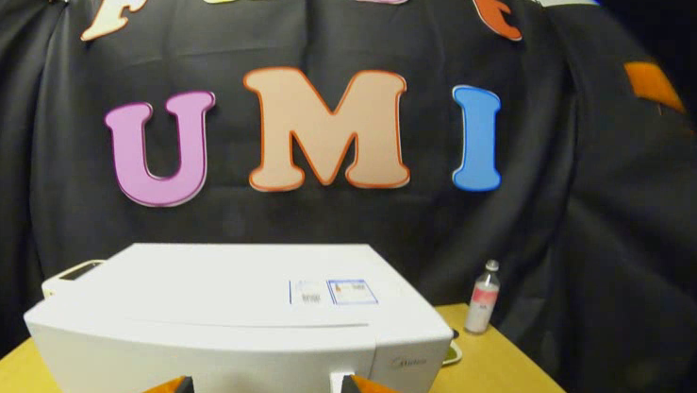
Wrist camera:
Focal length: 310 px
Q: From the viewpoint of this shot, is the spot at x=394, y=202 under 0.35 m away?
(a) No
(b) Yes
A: (a) No
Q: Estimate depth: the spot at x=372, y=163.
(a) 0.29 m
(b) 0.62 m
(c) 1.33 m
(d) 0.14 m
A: (b) 0.62 m
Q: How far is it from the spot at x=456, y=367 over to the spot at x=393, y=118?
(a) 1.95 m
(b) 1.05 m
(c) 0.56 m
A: (c) 0.56 m
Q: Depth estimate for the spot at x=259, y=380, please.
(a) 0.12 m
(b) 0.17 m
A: (b) 0.17 m
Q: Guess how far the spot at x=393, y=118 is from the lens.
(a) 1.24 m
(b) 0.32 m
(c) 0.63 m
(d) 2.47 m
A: (c) 0.63 m
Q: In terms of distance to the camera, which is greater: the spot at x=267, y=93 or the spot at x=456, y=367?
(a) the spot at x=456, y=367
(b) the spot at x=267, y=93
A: (b) the spot at x=267, y=93
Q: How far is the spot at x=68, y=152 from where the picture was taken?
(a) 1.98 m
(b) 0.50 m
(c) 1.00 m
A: (b) 0.50 m
